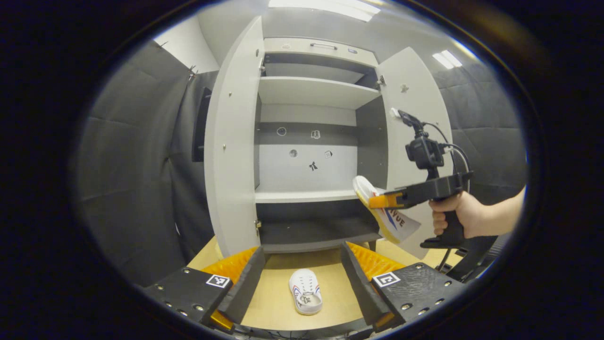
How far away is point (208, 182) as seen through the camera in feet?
0.548

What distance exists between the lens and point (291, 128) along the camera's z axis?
0.698 m

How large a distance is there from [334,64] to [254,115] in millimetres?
482

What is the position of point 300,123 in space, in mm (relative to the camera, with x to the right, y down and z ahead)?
(-9, -264, 700)

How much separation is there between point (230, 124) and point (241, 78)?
0.125m

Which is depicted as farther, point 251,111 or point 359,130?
point 359,130

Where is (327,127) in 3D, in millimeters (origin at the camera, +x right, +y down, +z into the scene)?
(125, -248, 713)

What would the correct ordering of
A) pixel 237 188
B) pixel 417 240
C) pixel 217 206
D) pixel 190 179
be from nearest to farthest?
pixel 217 206, pixel 237 188, pixel 417 240, pixel 190 179

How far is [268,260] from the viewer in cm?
49.0

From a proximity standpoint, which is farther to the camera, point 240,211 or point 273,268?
point 273,268

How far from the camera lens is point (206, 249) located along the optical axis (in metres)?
0.482

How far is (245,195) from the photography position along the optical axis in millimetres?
332

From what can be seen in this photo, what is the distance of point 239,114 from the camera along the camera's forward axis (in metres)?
0.263

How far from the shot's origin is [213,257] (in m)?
0.443

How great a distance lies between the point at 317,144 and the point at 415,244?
68.0 centimetres

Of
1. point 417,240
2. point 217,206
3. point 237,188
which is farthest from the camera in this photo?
point 417,240

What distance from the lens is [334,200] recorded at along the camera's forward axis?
69.9 cm

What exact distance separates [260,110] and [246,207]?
0.560m

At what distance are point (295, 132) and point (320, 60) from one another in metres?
0.422

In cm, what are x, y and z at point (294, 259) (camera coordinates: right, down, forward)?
(-3.2, 40.1, 50.5)

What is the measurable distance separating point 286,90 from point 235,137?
0.430 meters

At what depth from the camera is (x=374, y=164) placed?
1.948ft

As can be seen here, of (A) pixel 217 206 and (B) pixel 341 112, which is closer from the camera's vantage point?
(A) pixel 217 206
